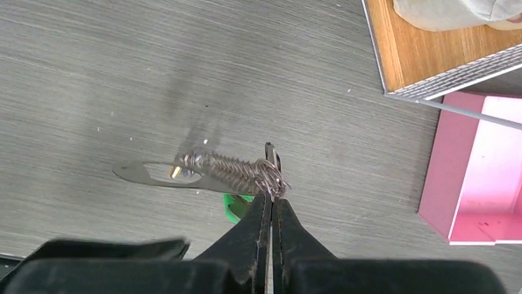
[INFO] depth to the pink bin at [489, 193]: 18.0in.
[INFO] lateral correction for the pink bin: Right 11.3in.
